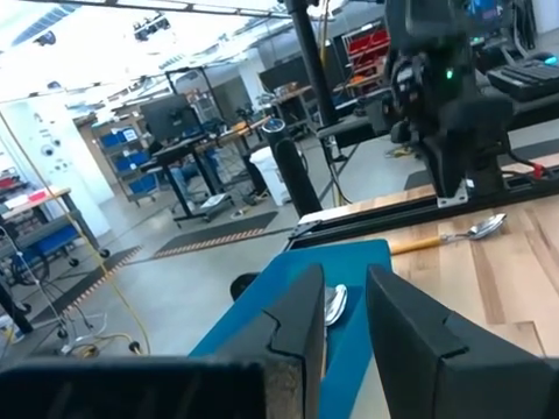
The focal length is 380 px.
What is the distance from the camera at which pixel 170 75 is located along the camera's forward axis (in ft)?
17.61

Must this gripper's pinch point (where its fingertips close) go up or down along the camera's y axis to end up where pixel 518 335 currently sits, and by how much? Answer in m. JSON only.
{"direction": "down", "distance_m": 0.104}

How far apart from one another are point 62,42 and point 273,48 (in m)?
2.71

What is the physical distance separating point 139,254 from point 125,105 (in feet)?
7.61

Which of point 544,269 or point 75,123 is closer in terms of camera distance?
point 544,269

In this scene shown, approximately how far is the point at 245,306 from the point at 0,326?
3.60 metres

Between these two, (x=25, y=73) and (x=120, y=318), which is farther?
(x=25, y=73)

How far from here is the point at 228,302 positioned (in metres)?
2.60

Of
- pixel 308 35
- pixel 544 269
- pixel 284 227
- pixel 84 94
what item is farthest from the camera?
pixel 84 94

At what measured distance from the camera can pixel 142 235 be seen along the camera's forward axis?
5.24 metres

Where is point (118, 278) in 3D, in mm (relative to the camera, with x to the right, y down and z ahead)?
(-1641, 712, 3996)

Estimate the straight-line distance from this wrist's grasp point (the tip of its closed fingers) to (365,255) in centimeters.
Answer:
42.3

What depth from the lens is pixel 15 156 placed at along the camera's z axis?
493.7 centimetres

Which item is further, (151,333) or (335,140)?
(151,333)

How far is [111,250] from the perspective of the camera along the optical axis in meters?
5.02

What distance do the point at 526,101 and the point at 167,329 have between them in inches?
95.61

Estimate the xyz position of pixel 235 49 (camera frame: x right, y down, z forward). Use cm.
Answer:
(-60.8, -228.3, 545.1)

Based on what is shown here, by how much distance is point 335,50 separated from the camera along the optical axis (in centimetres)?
546.5

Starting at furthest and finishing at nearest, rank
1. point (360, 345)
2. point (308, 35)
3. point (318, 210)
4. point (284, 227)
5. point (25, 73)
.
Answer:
point (25, 73), point (284, 227), point (318, 210), point (308, 35), point (360, 345)

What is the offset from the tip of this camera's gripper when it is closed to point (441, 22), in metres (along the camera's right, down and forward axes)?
(0.129, -0.191, 0.224)

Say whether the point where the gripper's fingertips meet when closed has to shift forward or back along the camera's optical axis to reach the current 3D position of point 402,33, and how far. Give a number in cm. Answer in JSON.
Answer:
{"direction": "forward", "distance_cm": 23.8}

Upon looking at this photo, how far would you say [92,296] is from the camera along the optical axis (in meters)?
3.75

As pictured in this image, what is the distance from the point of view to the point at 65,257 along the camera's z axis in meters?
5.04

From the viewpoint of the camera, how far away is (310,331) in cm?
6.5

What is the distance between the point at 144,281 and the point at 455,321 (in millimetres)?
3834

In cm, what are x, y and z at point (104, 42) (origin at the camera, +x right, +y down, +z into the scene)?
(-227.6, -218.6, 512.1)

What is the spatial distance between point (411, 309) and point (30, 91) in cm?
598.8
